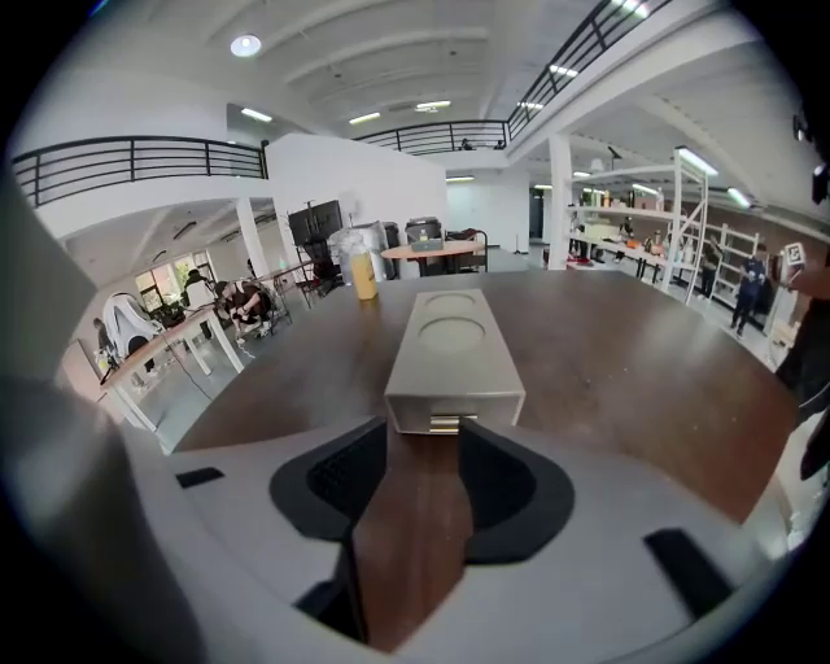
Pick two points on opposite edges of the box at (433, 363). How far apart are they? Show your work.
Real span ≈ 12.1 cm
Edge pixels: (392, 370), (508, 351)
Apparent span = √((508 - 392)² + (370 - 351)²) = 118 px
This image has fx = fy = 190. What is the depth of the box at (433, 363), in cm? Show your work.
Depth = focal length · real span / apparent span = 190 · 12.1 / 118 = 19.5 cm
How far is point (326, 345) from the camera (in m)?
0.373
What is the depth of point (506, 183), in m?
4.813
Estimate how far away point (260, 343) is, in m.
2.084
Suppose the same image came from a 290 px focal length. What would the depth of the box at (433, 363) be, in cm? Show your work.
Depth = focal length · real span / apparent span = 290 · 12.1 / 118 = 29.7 cm
